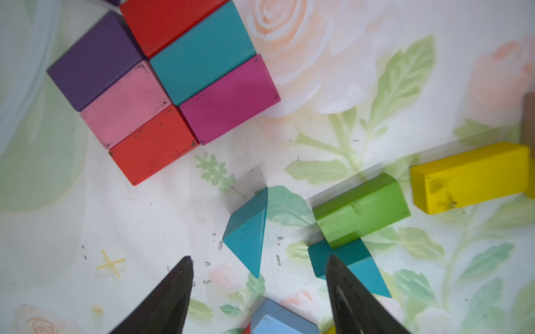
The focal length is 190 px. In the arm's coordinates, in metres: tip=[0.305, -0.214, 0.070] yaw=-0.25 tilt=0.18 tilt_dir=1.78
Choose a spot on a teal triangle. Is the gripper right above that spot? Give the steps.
Teal triangle: pixel (249, 233)
Spot straight below the gripper: (265, 228)
Error right in the picture ≈ -0.010 m
Error up in the picture ≈ -0.004 m
Picture right, in the arm's axes = (cos(yaw), sin(yaw)) = (cos(-0.25), sin(-0.25)) = (0.969, -0.247)
Picture up, in the arm's axes = (-sin(yaw), cos(yaw)) = (0.247, 0.969)
Move = error right × picture right + error up × picture up = -0.010 × (0.969, -0.247) + (-0.004) × (0.247, 0.969) = (-0.011, -0.001) m
Goal = tip + move = (0.305, -0.214) + (-0.011, -0.001) = (0.294, -0.215) m
Distance to move = √((-0.011)² + (-0.001)²) = 0.011 m
Lined up (within 0.02 m)? 0.011 < 0.02, so yes
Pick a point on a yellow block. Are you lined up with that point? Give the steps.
Yellow block: pixel (472, 176)
Spot straight below the gripper: (265, 228)
Error right in the picture ≈ 0.133 m
Error up in the picture ≈ 0.031 m
Picture right, in the arm's axes = (cos(yaw), sin(yaw)) = (cos(-0.25), sin(-0.25)) = (0.969, -0.247)
Picture up, in the arm's axes = (-sin(yaw), cos(yaw)) = (0.247, 0.969)
Move = error right × picture right + error up × picture up = 0.133 × (0.969, -0.247) + 0.031 × (0.247, 0.969) = (0.137, -0.003) m
Goal = tip + move = (0.305, -0.214) + (0.137, -0.003) = (0.442, -0.217) m
Distance to move = √(0.137² + (-0.003)²) = 0.137 m
Lined up (within 0.02 m)? 0.137 ≥ 0.02, so no
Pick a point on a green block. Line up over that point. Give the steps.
Green block: pixel (362, 211)
Spot straight below the gripper: (265, 228)
Error right in the picture ≈ 0.068 m
Error up in the picture ≈ 0.005 m
Picture right, in the arm's axes = (cos(yaw), sin(yaw)) = (cos(-0.25), sin(-0.25)) = (0.969, -0.247)
Picture up, in the arm's axes = (-sin(yaw), cos(yaw)) = (0.247, 0.969)
Move = error right × picture right + error up × picture up = 0.068 × (0.969, -0.247) + 0.005 × (0.247, 0.969) = (0.067, -0.012) m
Goal = tip + move = (0.305, -0.214) + (0.067, -0.012) = (0.372, -0.226) m
Distance to move = √(0.067² + (-0.012)²) = 0.068 m
Lined up before moving (within 0.02 m)? 0.068 ≥ 0.02, so no
